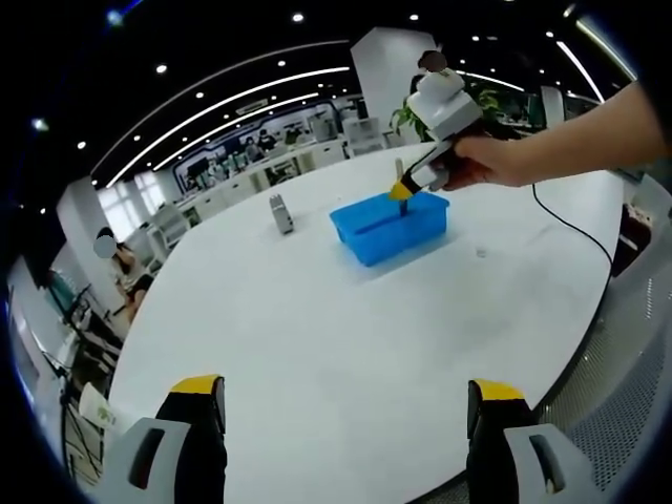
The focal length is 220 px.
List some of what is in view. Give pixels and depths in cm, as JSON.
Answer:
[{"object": "blue container", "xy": [390, 225], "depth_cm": 28.8}]

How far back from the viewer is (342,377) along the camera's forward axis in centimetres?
19.6

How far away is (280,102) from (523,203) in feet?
18.770

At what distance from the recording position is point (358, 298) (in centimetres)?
27.4

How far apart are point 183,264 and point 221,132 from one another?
5494 mm

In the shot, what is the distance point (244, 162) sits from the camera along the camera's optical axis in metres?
4.498

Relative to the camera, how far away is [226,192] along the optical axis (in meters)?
2.243

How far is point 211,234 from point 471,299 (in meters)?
0.798

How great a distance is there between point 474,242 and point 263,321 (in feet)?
1.086

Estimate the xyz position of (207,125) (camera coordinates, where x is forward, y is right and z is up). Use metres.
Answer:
(3.785, -3.503, 3.646)

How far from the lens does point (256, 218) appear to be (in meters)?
0.641

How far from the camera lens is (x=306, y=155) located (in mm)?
2585

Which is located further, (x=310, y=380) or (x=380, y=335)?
(x=380, y=335)

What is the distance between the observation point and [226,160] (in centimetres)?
432.7

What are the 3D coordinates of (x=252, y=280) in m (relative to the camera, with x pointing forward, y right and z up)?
(0.368, -0.169, -0.016)

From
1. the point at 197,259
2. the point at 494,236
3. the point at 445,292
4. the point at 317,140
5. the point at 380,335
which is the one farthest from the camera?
the point at 317,140

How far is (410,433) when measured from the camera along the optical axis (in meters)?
0.139

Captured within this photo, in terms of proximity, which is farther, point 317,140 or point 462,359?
point 317,140
